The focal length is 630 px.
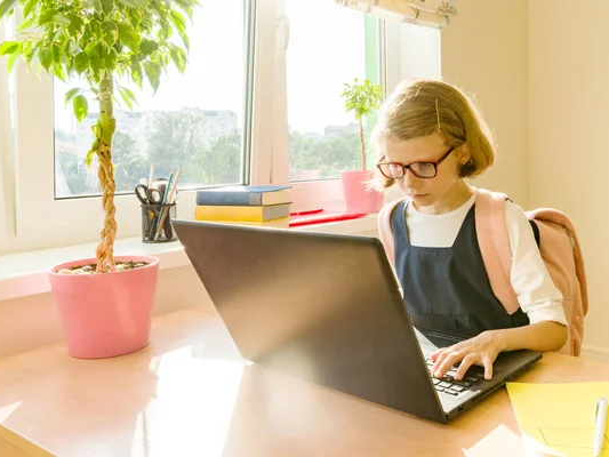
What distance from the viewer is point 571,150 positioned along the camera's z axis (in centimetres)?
276

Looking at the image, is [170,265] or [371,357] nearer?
[371,357]

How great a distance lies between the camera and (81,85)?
1.48 metres

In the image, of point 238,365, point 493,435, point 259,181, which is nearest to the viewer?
point 493,435

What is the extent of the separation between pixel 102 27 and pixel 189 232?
14.4 inches

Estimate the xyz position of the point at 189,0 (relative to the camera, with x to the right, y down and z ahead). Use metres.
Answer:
(-0.20, -0.40, 1.10)

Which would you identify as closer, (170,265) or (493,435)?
(493,435)

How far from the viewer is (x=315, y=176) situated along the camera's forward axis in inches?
91.1

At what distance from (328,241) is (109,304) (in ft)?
1.74

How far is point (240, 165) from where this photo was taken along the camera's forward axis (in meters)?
2.01

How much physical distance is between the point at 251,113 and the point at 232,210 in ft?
1.60

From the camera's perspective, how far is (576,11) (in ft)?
8.74

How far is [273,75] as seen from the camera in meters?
2.02

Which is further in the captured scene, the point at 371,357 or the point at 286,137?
the point at 286,137

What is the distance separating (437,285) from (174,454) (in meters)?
0.79

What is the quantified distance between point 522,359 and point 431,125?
0.52m

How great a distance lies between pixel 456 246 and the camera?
52.5 inches

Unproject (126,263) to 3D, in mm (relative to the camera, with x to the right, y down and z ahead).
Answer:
(-338, 66, 1196)

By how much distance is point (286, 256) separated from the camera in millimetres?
765

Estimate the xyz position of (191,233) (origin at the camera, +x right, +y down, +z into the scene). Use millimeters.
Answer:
(-163, 7, 905)

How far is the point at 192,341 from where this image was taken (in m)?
1.18

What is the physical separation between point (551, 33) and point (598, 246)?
3.14ft

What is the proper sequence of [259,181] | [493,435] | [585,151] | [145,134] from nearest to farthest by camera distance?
[493,435]
[145,134]
[259,181]
[585,151]
